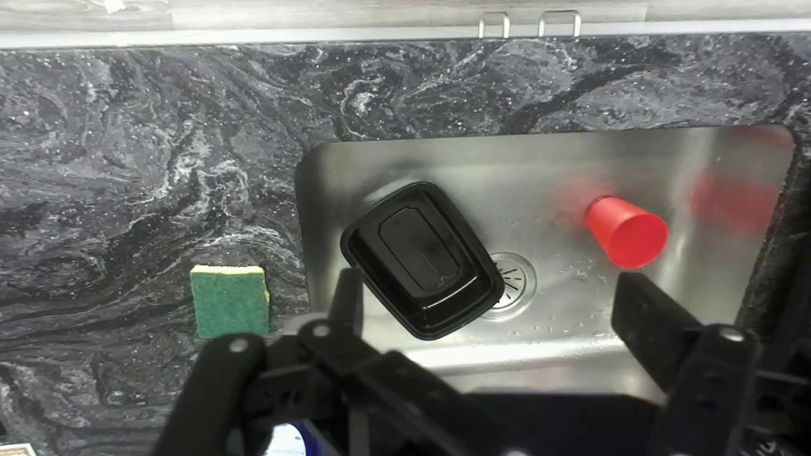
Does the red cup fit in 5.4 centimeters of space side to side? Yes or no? No
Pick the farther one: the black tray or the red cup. The black tray
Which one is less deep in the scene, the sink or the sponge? The sponge
